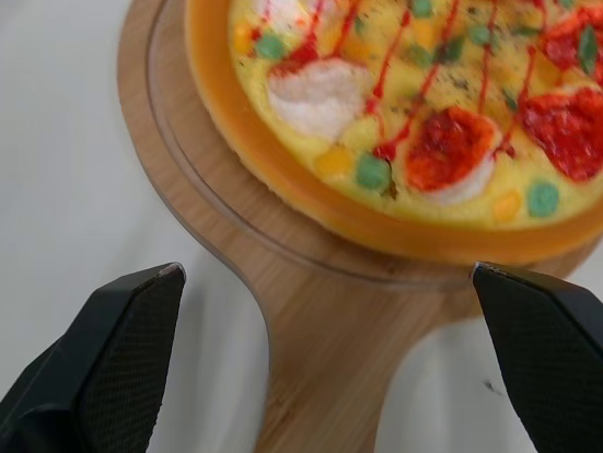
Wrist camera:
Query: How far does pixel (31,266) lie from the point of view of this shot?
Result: Approx. 0.120 m.
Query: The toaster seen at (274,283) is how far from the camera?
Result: I'd need a view that shows the toaster, and this one doesn't.
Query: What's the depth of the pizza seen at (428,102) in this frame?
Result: Approx. 0.136 m.
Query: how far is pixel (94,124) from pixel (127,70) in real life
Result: Approx. 0.024 m.
